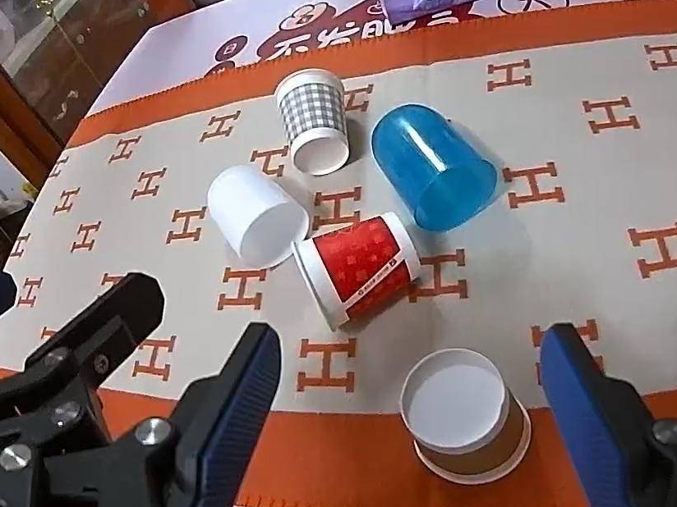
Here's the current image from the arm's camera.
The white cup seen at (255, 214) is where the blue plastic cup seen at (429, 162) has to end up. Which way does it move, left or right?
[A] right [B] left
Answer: B
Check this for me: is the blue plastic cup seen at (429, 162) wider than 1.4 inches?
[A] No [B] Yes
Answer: B
